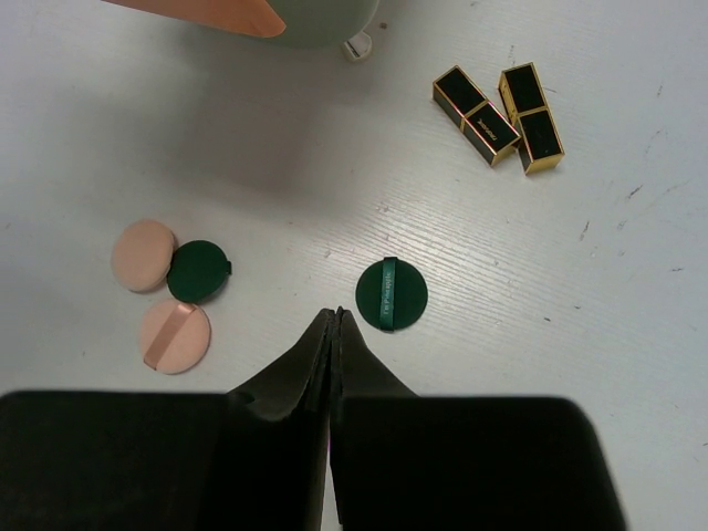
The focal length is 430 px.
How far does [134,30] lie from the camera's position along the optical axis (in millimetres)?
399

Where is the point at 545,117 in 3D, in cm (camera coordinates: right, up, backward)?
(13.5, 10.8, -30.2)

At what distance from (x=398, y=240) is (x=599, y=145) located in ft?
0.529

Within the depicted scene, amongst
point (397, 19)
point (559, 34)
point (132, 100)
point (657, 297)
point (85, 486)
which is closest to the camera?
point (85, 486)

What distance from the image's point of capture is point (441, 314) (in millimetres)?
313

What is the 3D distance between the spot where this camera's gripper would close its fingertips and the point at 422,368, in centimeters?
17.7

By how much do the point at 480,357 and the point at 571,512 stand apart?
288mm

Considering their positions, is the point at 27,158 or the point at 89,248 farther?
the point at 27,158

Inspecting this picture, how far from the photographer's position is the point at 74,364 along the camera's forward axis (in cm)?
35.5

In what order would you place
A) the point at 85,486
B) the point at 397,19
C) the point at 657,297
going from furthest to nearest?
the point at 397,19 → the point at 657,297 → the point at 85,486

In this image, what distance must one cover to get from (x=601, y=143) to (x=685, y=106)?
0.063 meters

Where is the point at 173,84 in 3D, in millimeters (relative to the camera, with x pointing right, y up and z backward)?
(-161, 167, -382)

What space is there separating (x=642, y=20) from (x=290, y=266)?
0.325m

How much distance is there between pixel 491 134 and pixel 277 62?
7.59 inches

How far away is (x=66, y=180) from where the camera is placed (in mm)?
385

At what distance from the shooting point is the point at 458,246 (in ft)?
1.046

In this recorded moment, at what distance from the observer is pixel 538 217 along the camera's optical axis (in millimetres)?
313

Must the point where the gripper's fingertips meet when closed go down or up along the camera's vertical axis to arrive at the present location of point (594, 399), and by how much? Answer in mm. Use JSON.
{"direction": "down", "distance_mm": 69}

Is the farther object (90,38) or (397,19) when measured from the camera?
(90,38)

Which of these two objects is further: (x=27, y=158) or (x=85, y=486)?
(x=27, y=158)

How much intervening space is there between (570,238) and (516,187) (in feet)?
0.174

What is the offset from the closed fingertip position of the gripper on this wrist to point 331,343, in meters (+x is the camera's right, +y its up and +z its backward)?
(0.000, -0.002, 0.038)

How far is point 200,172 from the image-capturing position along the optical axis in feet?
1.194

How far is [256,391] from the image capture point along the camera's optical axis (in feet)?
0.260

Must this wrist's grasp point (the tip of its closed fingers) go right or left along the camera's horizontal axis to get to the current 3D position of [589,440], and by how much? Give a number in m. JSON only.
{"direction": "right", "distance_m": 0.024}

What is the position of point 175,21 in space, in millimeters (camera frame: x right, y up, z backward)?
(-164, 229, -392)

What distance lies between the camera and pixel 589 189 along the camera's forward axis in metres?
0.310
